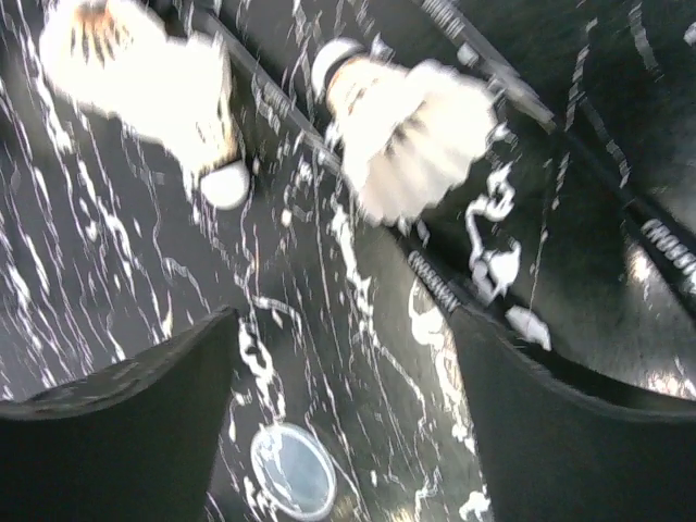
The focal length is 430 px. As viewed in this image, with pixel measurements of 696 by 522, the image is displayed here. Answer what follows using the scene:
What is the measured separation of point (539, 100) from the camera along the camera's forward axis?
159 mm

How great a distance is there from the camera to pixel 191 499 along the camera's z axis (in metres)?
0.09

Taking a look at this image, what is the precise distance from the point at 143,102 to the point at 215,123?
0.04 metres

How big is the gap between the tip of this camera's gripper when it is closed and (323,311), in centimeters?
10.3

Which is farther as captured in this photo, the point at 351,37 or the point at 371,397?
the point at 371,397

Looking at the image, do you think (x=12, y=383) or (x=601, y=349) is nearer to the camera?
(x=601, y=349)

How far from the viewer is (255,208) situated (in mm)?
260

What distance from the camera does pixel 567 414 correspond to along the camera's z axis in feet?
0.20

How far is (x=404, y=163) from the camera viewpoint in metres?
0.19

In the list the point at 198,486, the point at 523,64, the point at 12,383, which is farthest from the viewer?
the point at 12,383

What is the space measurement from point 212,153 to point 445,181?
127 mm

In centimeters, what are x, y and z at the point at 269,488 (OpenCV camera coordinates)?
(-6.0, 16.2, 30.7)

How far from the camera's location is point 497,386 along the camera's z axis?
3.39 inches

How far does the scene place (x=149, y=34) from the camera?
0.23 meters

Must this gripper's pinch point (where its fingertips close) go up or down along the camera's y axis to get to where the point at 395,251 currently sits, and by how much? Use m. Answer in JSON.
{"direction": "up", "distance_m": 0.027}

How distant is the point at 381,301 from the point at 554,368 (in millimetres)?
143

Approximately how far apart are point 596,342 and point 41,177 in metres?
0.44

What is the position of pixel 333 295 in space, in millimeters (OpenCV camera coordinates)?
(-11, 17, 245)

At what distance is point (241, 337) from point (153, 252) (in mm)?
226

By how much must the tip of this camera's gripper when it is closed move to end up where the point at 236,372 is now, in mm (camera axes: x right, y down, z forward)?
(-31, 10, -31)

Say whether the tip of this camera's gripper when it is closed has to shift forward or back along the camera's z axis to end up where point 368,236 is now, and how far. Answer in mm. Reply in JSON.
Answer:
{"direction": "forward", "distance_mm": 77}

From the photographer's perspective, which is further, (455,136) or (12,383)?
(12,383)

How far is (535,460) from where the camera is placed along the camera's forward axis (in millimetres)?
69

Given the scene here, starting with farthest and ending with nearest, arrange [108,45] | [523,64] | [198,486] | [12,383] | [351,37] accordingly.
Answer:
[12,383] > [108,45] > [351,37] > [523,64] > [198,486]

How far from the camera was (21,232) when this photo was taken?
0.41 metres

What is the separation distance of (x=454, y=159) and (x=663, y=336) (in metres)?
0.11

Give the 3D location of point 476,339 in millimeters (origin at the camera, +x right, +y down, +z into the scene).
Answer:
(33, 20, 114)
